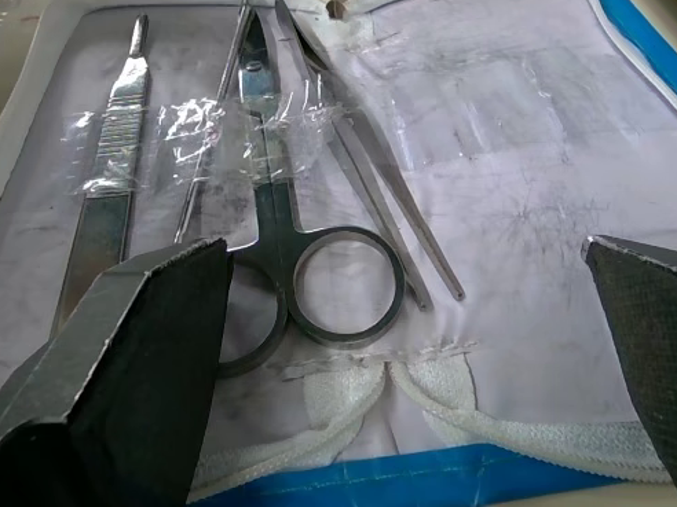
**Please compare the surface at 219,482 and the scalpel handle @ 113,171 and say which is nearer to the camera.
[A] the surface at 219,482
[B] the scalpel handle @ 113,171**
[A]

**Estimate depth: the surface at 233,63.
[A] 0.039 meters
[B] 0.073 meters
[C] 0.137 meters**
[C]

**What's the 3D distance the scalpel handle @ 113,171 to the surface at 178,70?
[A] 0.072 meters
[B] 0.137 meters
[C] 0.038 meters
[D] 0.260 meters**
[C]

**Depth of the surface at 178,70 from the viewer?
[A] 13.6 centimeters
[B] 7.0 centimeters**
[A]

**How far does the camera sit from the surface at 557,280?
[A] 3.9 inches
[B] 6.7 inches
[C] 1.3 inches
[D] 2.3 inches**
[A]

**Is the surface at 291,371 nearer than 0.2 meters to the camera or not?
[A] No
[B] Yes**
[B]

